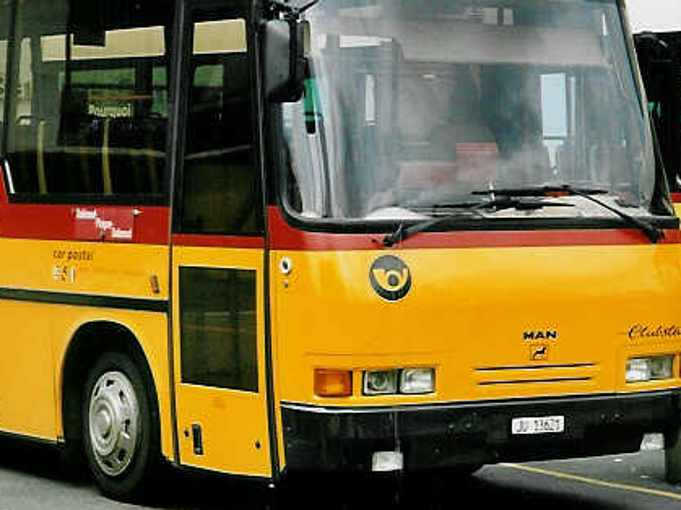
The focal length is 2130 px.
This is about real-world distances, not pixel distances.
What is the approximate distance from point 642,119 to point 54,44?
136 inches

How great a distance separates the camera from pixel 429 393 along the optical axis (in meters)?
10.1

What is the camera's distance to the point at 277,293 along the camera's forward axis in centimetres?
1012

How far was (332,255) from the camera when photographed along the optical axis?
32.6ft

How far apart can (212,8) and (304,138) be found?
1133 millimetres

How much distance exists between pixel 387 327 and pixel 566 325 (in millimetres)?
1026

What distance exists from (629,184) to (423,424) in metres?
1.81

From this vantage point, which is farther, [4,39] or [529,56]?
[4,39]

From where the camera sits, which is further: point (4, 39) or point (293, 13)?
point (4, 39)

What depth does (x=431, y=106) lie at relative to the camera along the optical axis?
33.7 ft

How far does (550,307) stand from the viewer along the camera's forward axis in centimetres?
1040

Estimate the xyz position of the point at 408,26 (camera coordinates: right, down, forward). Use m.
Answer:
(0.33, -1.11, 10.37)

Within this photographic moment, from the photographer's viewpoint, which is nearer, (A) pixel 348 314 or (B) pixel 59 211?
(A) pixel 348 314

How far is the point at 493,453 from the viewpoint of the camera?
10.2 metres

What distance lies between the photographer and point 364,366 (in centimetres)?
992

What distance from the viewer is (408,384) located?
10.0 metres

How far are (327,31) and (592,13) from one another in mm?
1608

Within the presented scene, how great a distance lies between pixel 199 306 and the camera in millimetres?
10742

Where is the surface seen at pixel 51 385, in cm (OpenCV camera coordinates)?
(-164, 74, 1209)

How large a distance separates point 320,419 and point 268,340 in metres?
0.51

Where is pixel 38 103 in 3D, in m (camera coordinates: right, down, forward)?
(-1.75, -0.88, 12.25)
